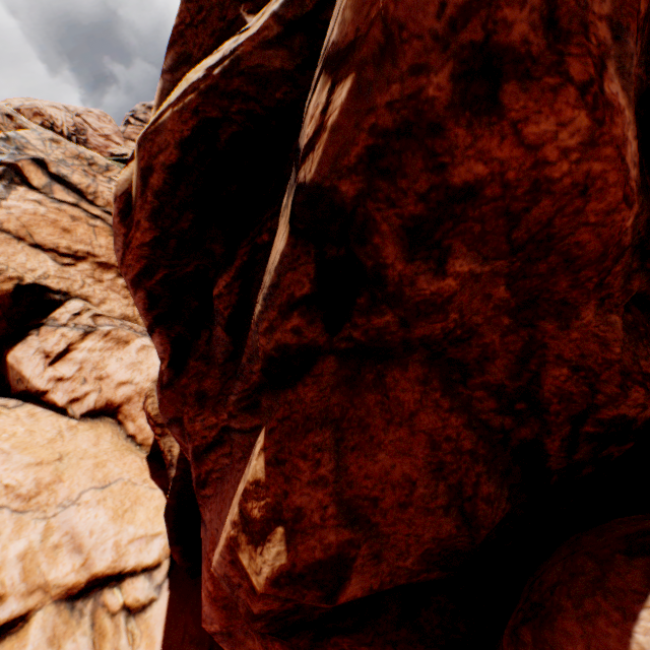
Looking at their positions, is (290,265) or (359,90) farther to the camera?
(290,265)

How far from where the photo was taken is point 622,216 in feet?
8.34

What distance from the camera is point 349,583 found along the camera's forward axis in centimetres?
304

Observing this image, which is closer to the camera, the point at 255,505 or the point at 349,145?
the point at 349,145

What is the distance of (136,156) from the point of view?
182 inches

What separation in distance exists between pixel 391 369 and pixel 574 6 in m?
2.89

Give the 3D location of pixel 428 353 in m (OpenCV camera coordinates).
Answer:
(1.02, 0.29, 3.21)

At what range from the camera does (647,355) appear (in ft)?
11.7

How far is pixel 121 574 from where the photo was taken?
8641 mm

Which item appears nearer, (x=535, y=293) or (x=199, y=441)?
(x=535, y=293)

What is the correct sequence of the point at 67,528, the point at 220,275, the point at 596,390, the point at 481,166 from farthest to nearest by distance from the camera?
the point at 67,528 > the point at 220,275 > the point at 596,390 > the point at 481,166

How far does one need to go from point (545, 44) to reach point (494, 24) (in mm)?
440

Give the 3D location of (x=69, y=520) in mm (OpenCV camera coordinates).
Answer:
(-7362, 5635, 9367)

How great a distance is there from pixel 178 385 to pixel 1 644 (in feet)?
24.2

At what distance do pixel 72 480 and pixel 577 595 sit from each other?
43.2ft

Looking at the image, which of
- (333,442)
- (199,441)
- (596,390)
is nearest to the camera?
(333,442)

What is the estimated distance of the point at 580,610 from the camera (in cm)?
211

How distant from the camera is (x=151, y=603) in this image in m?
8.43

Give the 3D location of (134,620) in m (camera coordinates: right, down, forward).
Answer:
(-4.78, 7.40, 8.16)

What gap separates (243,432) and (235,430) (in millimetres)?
164

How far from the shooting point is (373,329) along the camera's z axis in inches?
118

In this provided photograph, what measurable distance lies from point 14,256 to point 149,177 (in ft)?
52.9

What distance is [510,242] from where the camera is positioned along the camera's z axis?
2.67m
